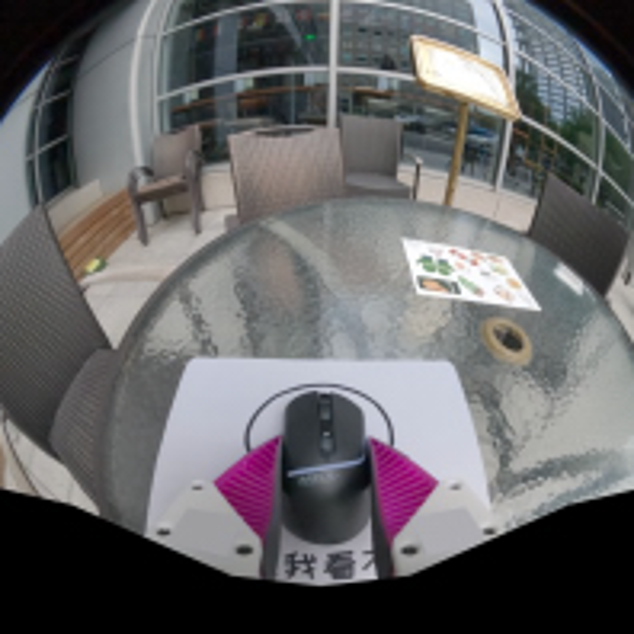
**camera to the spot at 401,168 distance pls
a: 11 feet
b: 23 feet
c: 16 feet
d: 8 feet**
d

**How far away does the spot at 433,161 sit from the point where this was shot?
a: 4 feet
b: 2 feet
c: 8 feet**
c

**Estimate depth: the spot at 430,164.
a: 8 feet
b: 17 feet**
a

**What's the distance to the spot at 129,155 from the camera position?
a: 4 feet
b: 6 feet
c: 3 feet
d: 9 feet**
b

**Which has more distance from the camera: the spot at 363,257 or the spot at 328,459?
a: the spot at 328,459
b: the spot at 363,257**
b

